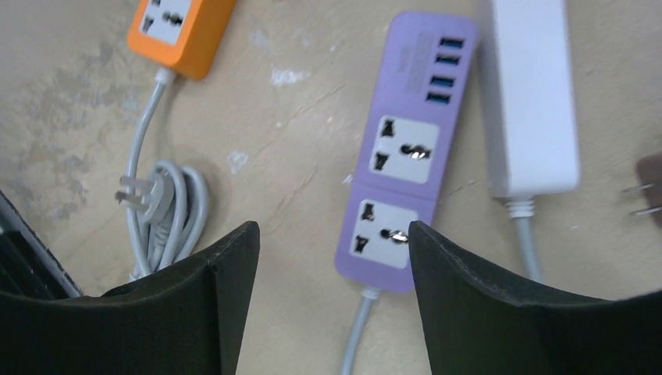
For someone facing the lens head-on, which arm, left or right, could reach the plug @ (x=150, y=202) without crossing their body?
right
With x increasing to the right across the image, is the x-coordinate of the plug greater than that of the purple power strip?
no
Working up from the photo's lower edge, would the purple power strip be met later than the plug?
yes
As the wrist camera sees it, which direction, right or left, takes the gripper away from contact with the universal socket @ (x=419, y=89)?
left
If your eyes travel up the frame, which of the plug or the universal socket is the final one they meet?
the universal socket
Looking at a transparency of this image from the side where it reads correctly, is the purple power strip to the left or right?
right
